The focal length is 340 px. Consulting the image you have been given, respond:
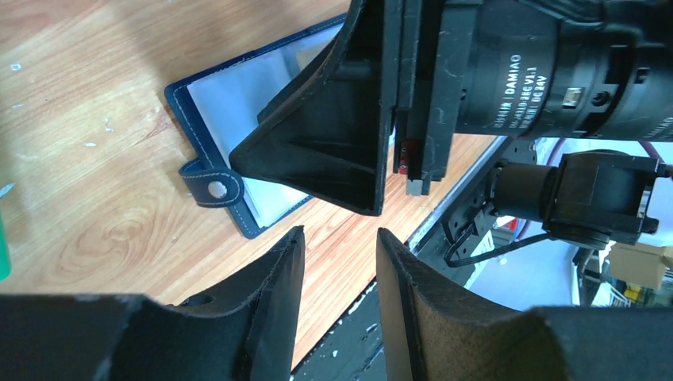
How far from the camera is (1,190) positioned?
0.149 metres

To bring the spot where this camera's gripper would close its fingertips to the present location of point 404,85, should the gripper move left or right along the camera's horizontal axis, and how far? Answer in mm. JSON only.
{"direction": "right", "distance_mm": 22}

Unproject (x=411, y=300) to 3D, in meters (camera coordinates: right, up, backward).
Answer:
(0.015, -0.024, -0.077)

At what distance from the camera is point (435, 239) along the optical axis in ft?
1.178

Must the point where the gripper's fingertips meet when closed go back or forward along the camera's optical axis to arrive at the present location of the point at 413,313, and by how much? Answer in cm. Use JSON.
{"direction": "back", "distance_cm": 7.7}

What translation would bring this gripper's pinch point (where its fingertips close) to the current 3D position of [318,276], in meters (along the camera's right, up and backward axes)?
(-0.018, -0.048, -0.121)

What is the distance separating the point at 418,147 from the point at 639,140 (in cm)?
8.3

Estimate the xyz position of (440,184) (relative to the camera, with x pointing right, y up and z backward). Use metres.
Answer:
(0.100, 0.010, -0.352)

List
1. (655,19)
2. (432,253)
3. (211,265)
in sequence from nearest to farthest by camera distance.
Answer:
(655,19), (211,265), (432,253)

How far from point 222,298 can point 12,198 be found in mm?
147

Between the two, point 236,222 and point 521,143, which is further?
point 521,143

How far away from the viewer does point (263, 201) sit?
0.720 feet

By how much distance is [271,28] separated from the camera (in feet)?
0.702

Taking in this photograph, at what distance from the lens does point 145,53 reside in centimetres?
17.4

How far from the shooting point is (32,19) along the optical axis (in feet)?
0.483

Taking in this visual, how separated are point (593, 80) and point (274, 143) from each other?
0.415ft

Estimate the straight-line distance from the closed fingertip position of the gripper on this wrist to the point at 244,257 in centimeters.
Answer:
10.4

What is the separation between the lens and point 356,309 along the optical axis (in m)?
0.302

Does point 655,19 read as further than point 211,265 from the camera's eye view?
No

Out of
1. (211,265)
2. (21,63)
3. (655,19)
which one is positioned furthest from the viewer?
(211,265)

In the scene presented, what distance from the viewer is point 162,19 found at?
177mm

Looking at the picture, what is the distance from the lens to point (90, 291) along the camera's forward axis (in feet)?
0.577

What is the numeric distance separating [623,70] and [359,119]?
94mm

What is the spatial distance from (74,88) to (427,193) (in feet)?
0.558

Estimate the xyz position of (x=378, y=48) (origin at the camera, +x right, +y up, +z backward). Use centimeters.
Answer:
(1.3, 5.1, -12.0)

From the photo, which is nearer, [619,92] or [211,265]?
[619,92]

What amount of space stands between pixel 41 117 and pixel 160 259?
0.089 m
